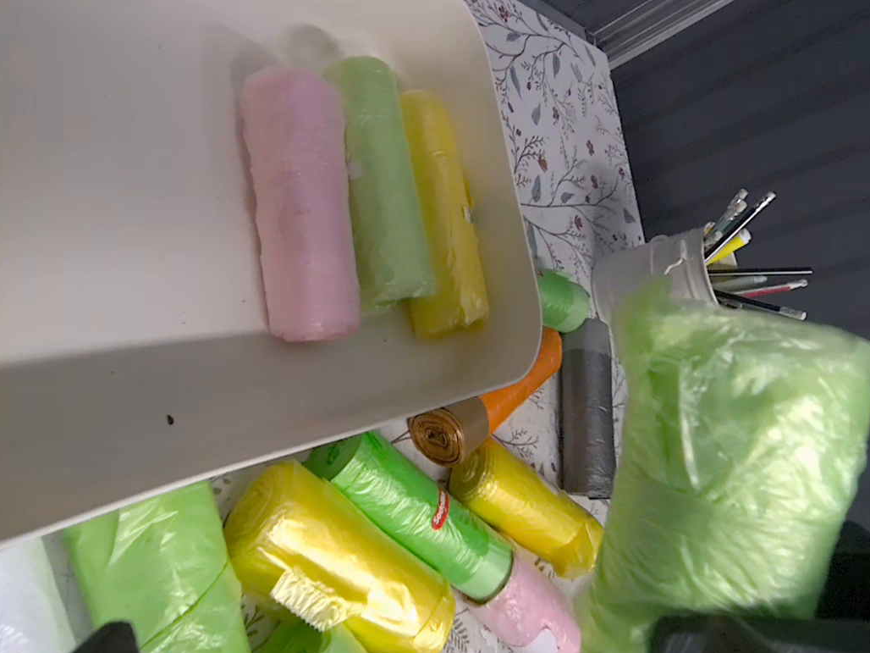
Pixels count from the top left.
To tow the fat yellow roll at x=441, y=312 farther from the pink roll at x=294, y=122, which way should the robot drag it, left or right?
A. right
B. left

A.

Which half of the picture would contain the pink roll at x=294, y=122, left or right, after a flip that keeps the top and bottom edges where they are?
A. right
B. left

A.

If you spun the picture half a turn, which of the fat yellow roll at x=441, y=312 or the pink roll at x=294, y=122 would sit lower in the frame?
A. the fat yellow roll
B. the pink roll

B.

Measuring distance in pixels from the image's bottom edge, which of the pink roll at x=294, y=122 or the fat yellow roll at x=441, y=312 is closer?
A. the fat yellow roll
B. the pink roll

A.

